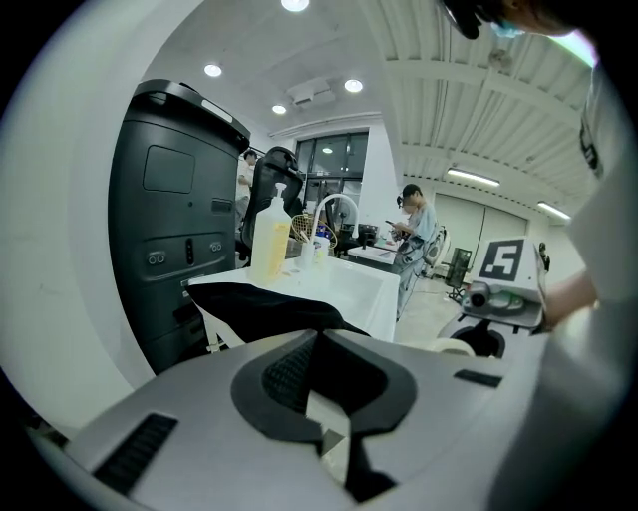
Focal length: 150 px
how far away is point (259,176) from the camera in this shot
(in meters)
0.829

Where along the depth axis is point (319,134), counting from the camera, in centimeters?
505.6

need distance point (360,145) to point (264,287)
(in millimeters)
6063

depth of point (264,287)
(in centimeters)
44.4

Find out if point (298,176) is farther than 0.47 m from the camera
yes

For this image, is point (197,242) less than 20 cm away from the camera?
no

